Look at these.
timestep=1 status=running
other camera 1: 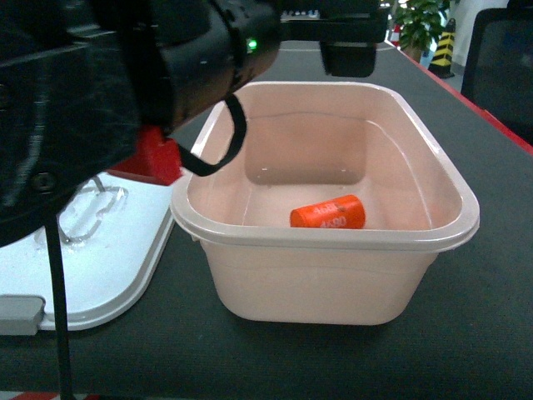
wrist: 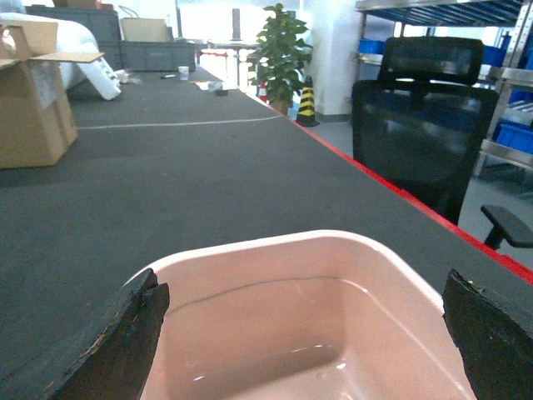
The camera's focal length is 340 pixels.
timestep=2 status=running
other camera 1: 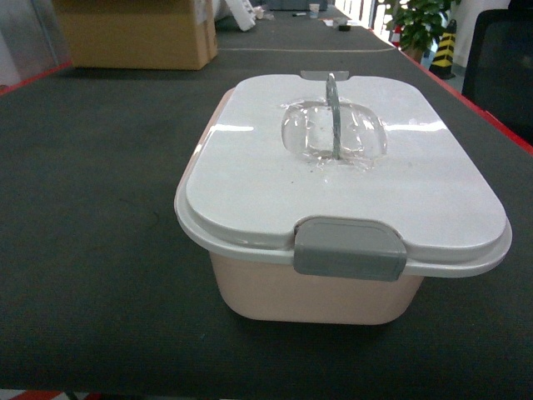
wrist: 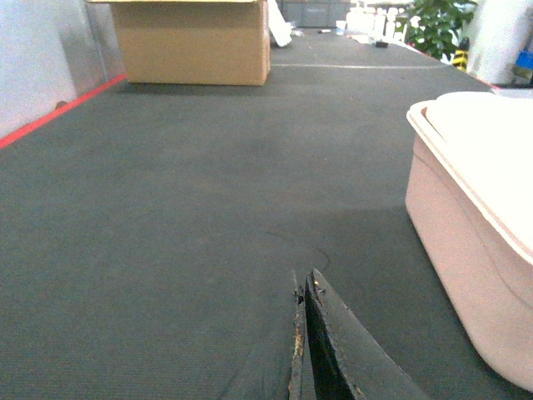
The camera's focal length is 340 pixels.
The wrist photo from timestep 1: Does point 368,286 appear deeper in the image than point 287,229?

nope

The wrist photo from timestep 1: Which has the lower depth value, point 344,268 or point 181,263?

point 181,263

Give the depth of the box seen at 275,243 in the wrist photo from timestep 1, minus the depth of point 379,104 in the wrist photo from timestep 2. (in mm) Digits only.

-638

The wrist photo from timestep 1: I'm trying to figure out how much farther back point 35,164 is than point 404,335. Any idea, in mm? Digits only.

556

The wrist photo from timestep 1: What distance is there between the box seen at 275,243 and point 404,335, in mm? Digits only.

134

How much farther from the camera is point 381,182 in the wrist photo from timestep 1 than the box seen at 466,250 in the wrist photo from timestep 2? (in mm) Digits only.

548

